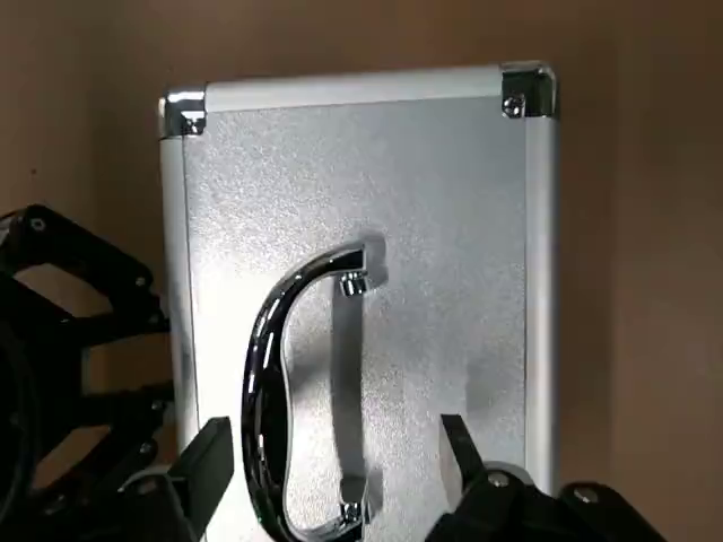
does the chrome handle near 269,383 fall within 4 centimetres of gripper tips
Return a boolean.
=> true
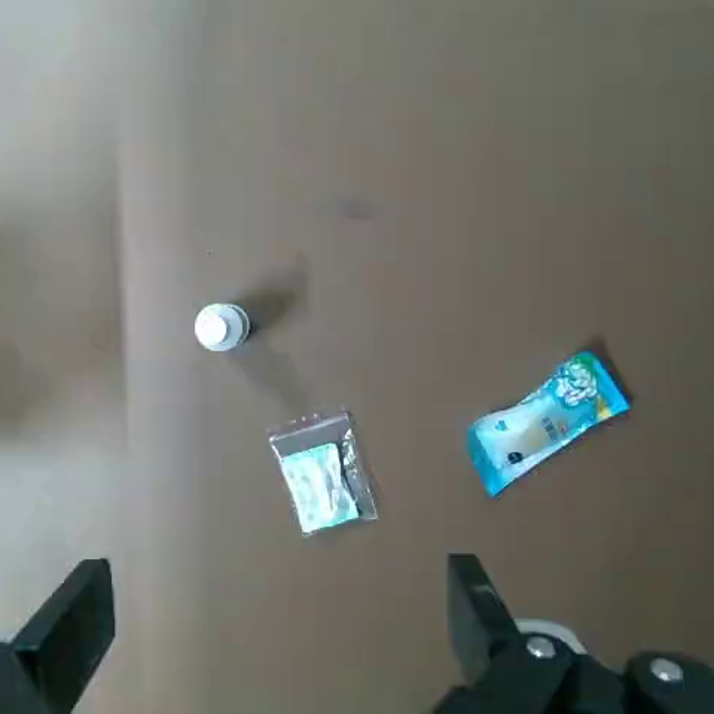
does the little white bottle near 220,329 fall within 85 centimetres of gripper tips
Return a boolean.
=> true
